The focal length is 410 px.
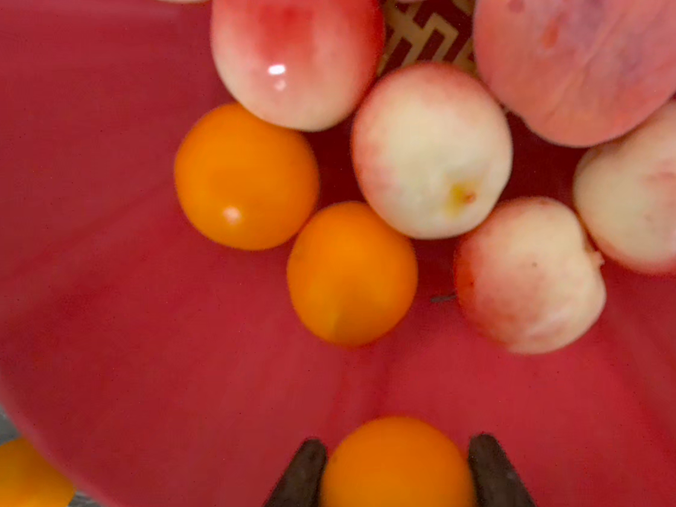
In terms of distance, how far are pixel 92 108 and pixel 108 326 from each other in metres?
0.05

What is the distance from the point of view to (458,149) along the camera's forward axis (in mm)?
75

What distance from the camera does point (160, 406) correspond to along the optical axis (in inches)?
4.33

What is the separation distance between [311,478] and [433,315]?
0.169 ft

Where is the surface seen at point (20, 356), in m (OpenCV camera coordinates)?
(-0.066, 0.020, 0.099)

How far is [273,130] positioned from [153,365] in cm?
6.2

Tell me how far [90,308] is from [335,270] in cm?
5.8

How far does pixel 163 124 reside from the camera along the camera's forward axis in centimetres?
11.4

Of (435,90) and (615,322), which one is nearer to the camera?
(435,90)

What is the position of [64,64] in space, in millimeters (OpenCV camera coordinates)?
(-63, -42, 104)

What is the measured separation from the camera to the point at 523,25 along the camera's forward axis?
6.1 centimetres

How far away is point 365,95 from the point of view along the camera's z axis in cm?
8.8

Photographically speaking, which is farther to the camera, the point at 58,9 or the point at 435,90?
the point at 58,9

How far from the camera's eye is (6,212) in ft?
0.33

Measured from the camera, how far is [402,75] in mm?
78

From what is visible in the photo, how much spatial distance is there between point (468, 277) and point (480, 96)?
0.04 meters

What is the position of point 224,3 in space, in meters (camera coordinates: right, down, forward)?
(-0.021, -0.044, 0.079)

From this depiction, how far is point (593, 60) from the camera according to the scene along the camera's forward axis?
5.9 cm

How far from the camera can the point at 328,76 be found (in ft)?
0.26

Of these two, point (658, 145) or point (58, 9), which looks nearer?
point (658, 145)
